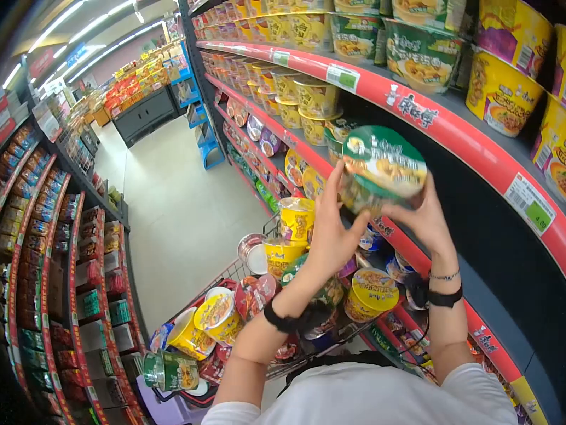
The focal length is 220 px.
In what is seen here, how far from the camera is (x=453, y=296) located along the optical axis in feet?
0.81

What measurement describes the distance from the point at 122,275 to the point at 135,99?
2140 millimetres

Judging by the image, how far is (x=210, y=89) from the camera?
4.542 ft

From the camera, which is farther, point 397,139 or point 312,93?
point 312,93

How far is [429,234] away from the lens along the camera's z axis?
10.31 inches

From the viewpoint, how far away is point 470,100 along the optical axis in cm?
19.7

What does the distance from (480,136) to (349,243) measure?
0.23 metres

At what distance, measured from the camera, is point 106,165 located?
87.05 inches

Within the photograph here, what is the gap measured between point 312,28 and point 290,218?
0.50 m

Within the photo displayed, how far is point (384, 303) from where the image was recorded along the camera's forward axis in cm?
44.6

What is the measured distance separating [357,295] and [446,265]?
0.26 m

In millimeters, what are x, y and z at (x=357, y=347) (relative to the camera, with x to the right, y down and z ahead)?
(415, 787, 1033)

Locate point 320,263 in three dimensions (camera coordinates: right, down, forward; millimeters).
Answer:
(47, 66, 271)

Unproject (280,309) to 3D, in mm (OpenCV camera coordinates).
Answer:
(-5, 138, 289)

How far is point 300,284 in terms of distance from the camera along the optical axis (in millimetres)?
276

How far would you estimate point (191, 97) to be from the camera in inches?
59.01

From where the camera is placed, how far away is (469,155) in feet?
0.63

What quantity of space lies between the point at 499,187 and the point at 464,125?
0.09 m

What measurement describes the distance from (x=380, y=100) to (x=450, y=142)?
0.13 meters
